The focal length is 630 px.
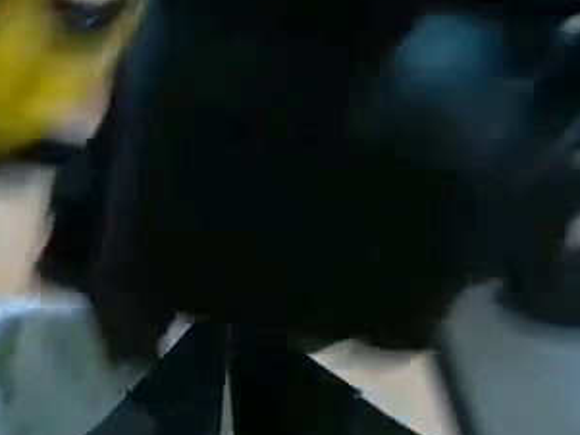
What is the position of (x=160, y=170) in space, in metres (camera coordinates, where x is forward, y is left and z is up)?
(0.083, 0.017, 0.006)

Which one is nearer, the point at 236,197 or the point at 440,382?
the point at 236,197

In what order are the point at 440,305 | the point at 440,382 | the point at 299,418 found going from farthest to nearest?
1. the point at 440,382
2. the point at 440,305
3. the point at 299,418

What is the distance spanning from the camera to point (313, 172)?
8.6 centimetres

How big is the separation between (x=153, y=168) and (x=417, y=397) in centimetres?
28.5

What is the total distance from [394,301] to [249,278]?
0.072ft

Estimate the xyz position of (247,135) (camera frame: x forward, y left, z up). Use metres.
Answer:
(0.082, 0.006, 0.011)

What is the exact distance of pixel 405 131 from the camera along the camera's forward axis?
86mm

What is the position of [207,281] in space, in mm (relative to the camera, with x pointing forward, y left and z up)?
(91, 12, -10)

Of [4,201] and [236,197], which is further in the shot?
[4,201]

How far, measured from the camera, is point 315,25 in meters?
0.080

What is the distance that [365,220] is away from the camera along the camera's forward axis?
90mm

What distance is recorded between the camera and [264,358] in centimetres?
8.7

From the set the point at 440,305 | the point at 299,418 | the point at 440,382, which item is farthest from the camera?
the point at 440,382

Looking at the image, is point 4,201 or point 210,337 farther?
point 4,201

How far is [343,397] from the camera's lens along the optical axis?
3.00 inches

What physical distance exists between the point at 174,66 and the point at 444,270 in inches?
1.89

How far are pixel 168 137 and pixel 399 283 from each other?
1.58 inches

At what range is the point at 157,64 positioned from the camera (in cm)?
7.8

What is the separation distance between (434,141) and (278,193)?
0.021 meters

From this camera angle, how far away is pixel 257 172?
0.084 meters

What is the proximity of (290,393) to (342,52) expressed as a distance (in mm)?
43

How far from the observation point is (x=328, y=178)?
0.086 metres
